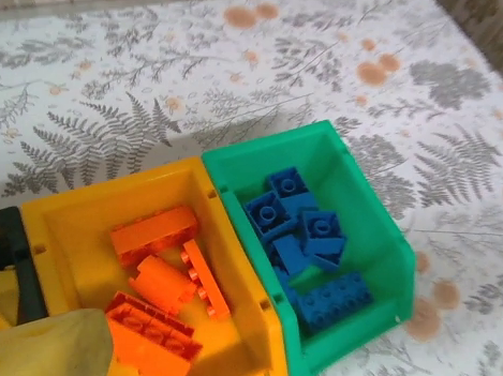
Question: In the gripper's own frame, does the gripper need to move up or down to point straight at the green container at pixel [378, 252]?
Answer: Down.

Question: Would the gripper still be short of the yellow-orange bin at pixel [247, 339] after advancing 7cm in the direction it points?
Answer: Yes.

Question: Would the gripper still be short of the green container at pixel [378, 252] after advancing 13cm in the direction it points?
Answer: Yes.

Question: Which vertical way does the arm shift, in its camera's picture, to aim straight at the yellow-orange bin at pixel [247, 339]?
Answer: Down.

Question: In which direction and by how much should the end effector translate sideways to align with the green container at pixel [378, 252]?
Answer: 5.5cm to the right.

